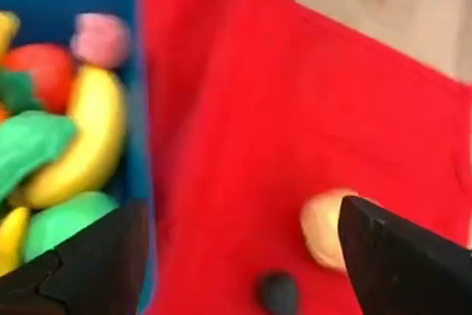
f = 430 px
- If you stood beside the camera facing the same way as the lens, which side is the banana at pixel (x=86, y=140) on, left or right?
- Left.
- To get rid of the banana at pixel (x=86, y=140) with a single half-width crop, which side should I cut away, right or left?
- Left.
